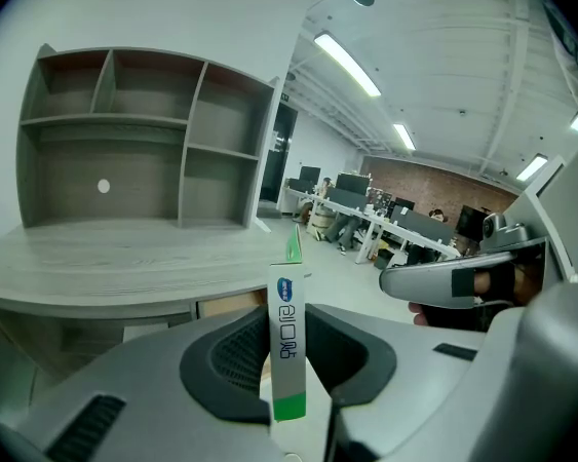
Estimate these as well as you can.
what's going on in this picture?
a black-fingered gripper is holding a slim white and green box in front of a wooden desk with shelves, with an office space in the background.
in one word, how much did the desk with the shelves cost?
unknown
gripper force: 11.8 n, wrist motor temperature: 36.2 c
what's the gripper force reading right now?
it's 11.8 n
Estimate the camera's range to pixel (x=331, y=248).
Close to 2.62 meters.
